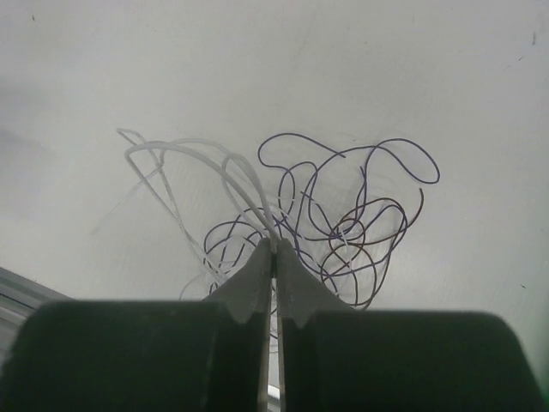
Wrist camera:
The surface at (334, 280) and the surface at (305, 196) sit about 9cm from each other.
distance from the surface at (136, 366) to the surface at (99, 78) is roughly 42cm
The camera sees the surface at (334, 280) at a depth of 35cm.
